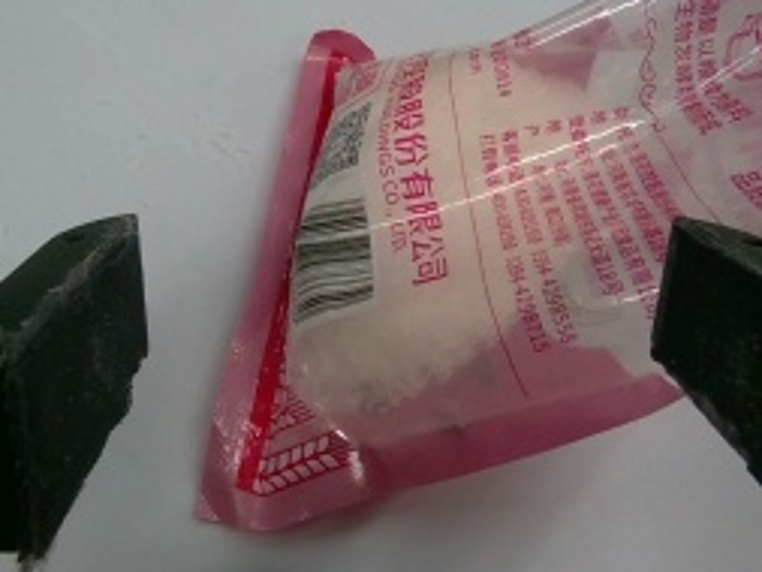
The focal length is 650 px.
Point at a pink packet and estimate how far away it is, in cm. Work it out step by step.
Location: (748, 97)
Edges: (538, 25), (650, 410)
Apparent size = √((650 - 538)² + (410 - 25)²) = 401 px
Physical size ≈ 9.0 cm
Depth = focal length × physical size / apparent size = 650 × 9.0 / 401 = 14.6 cm
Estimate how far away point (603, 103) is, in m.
0.150
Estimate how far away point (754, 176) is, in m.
0.127
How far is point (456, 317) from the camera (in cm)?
13.4
